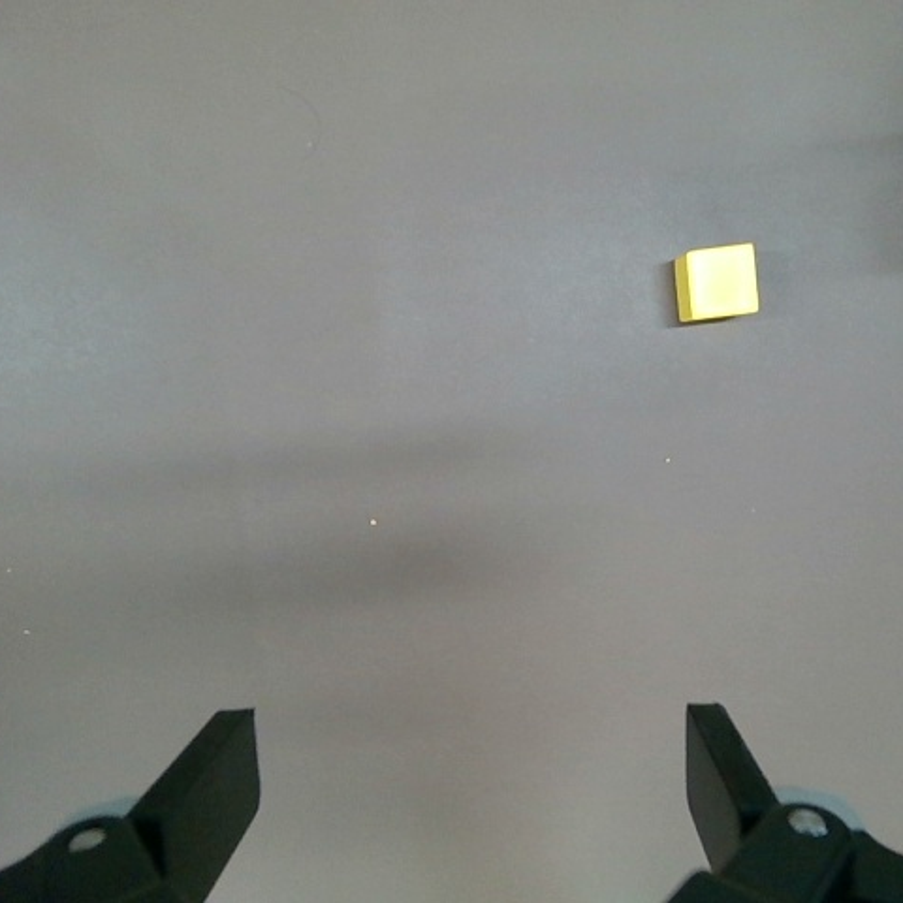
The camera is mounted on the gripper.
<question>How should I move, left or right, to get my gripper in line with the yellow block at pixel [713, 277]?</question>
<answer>Right</answer>
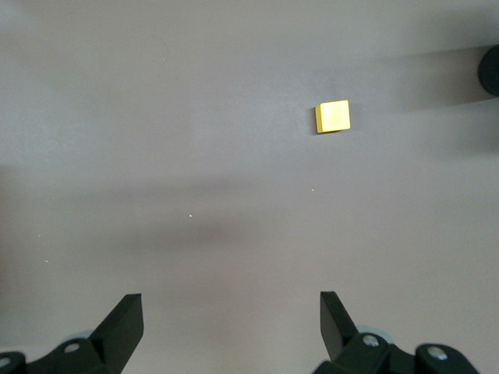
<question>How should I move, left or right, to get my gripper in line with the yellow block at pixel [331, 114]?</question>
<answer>Right</answer>
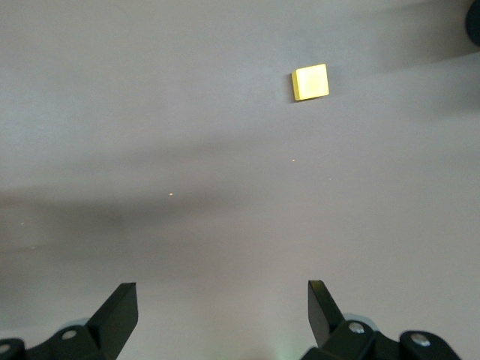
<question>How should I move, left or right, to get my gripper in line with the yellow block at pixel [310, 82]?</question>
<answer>Right</answer>
